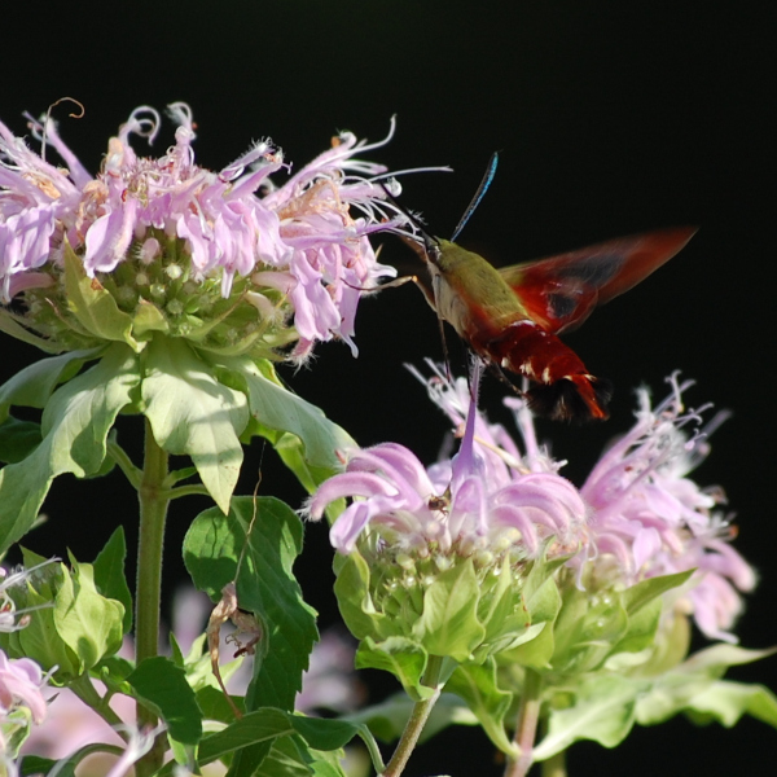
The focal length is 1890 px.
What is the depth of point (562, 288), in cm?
31.8
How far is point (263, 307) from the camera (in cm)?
26.7
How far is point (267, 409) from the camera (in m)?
0.267
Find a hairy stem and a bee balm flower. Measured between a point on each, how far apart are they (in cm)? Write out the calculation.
Hairy stem: at (150, 578), depth ≈ 27.2 cm
Bee balm flower: at (667, 513), depth ≈ 30.8 cm
Difference in the image plane ≈ 8.0 cm
Depth difference = 30.8 − 27.2 = 3.6 cm
Distance = √(difference in the image plane² + depth difference²) = √(8.0² + 3.6²) = 8.8 cm
